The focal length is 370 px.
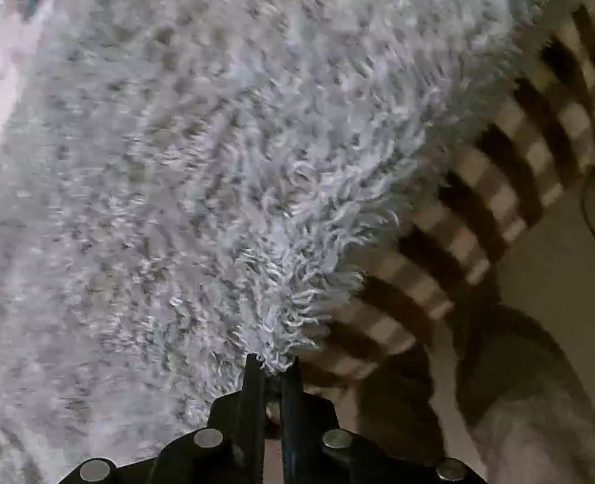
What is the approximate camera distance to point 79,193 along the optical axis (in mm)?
156

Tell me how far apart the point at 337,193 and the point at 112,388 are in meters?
0.16

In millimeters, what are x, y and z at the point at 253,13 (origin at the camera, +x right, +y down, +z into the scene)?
(-14, -85, 115)

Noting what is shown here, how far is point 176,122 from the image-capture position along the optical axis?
130 millimetres

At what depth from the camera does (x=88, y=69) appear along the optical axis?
5.72 inches

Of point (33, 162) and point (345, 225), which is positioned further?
point (33, 162)

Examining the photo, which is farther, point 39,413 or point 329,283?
point 39,413

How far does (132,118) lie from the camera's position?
0.14m

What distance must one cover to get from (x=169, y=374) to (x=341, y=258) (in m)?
0.10

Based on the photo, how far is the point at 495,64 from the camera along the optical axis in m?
0.10

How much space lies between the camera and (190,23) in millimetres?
124

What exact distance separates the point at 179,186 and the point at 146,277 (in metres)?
0.04

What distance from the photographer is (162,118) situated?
0.434ft

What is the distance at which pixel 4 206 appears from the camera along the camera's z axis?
0.630 feet

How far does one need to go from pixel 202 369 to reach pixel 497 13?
6.75 inches

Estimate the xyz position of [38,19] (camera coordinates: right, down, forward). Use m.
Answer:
(-0.158, -0.147, 0.155)

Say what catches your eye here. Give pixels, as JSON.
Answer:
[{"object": "checked blanket", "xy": [542, 153]}]
